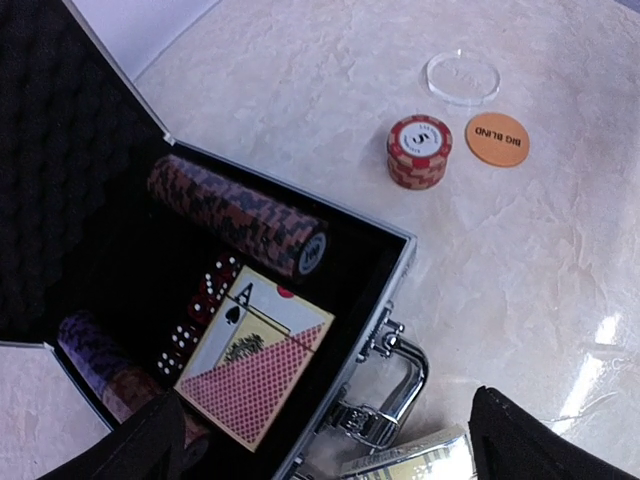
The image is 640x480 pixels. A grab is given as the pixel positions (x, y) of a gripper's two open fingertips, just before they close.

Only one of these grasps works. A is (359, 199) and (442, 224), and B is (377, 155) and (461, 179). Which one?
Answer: B

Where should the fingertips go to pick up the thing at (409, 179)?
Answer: [[374, 160], [466, 163]]

